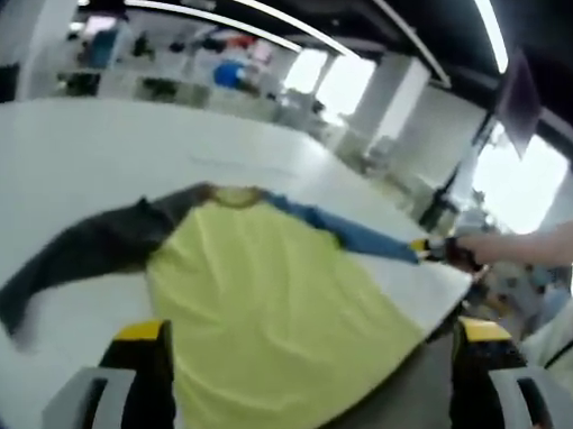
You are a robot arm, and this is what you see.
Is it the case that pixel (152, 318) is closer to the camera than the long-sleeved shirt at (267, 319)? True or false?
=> true
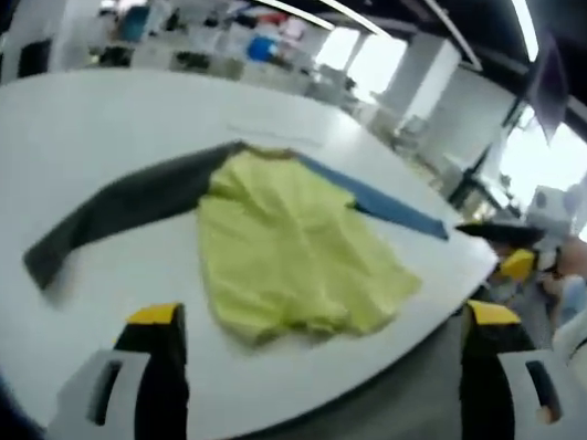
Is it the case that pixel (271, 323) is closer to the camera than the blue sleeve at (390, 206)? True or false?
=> true
